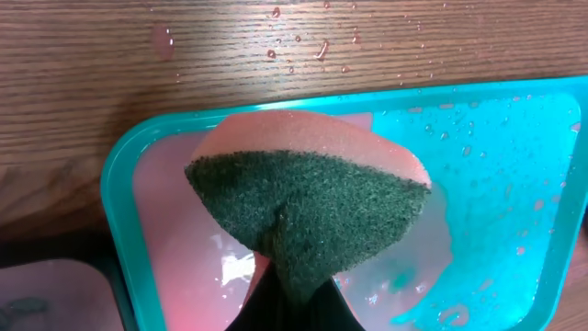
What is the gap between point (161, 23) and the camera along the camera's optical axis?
0.171 meters

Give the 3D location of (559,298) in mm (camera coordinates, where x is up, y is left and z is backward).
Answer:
(-162, -325, -364)

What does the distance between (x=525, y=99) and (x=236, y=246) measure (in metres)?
0.269

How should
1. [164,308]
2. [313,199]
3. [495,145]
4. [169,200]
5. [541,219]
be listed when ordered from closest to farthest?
[313,199]
[169,200]
[164,308]
[495,145]
[541,219]

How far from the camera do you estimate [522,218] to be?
0.296 metres

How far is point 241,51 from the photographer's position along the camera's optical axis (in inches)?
7.36

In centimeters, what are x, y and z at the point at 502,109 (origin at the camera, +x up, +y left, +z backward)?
(4.8, -17.5, -24.9)

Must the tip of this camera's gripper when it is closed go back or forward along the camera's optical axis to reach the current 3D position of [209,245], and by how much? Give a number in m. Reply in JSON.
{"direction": "forward", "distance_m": 0.123}

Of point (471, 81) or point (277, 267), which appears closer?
point (277, 267)

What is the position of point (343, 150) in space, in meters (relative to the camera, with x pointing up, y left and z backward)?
(0.004, -0.011, -0.072)

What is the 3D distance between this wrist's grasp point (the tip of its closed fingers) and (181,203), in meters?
0.133

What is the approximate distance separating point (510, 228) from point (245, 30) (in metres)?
0.308

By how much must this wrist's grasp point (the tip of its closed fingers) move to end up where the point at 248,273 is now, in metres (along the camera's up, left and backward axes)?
(-0.050, 0.036, -0.138)

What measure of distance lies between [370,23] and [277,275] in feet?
0.613

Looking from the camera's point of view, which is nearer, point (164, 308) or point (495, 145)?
point (164, 308)

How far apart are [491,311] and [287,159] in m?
0.382

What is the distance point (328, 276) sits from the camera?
74mm

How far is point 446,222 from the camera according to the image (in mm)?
272

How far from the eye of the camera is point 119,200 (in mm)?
184

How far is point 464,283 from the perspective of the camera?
12.02 inches

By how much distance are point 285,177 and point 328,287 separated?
1.13 inches

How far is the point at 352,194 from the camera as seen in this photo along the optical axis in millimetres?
71

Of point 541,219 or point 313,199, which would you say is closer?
point 313,199

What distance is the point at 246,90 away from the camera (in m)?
0.195

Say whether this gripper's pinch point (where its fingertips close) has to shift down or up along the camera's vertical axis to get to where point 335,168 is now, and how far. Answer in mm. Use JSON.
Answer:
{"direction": "up", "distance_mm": 33}

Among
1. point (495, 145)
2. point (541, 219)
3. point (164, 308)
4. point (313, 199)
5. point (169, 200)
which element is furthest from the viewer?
point (541, 219)

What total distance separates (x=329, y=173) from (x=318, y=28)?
0.156 m
